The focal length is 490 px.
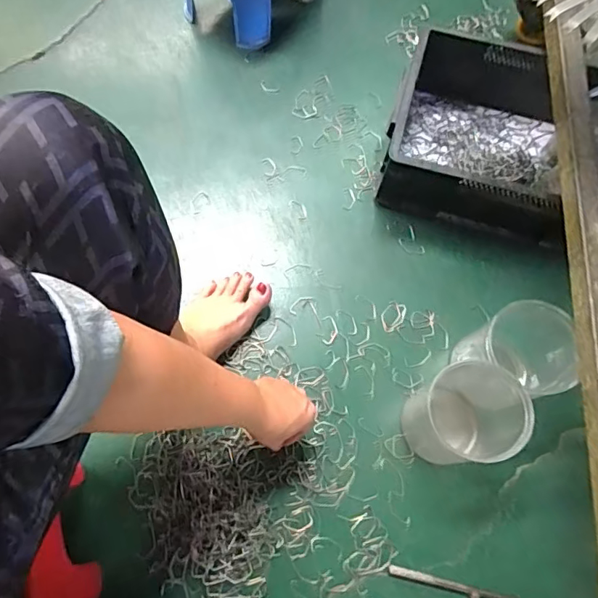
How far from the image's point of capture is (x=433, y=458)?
62.8cm

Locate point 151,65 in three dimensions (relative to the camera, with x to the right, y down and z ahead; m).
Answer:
(-0.258, -0.405, 0.830)

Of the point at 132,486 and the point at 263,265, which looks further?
the point at 263,265

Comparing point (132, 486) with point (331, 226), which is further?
point (331, 226)

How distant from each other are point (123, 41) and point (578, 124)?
0.734 metres

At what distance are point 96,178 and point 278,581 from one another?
1.646ft

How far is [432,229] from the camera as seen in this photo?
0.746 meters

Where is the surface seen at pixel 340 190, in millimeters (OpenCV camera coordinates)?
(61, -166, 760)

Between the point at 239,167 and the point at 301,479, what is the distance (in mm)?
462

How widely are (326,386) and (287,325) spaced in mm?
98

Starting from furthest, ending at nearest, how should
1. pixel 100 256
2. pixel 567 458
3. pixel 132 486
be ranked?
pixel 567 458 → pixel 132 486 → pixel 100 256

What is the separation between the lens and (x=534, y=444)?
656mm

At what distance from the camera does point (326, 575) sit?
584mm

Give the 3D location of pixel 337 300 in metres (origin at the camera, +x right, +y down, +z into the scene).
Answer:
(0.051, 0.002, 0.695)

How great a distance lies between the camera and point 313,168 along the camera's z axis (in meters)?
0.776

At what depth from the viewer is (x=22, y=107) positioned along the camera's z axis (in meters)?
0.272

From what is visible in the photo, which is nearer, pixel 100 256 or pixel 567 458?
pixel 100 256

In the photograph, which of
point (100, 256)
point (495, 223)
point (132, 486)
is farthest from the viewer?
point (495, 223)

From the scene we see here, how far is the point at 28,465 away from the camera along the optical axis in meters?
0.345

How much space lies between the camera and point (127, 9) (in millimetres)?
880

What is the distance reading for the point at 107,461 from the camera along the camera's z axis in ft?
1.966

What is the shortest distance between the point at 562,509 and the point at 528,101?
60.2 centimetres

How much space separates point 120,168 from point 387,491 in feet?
1.636
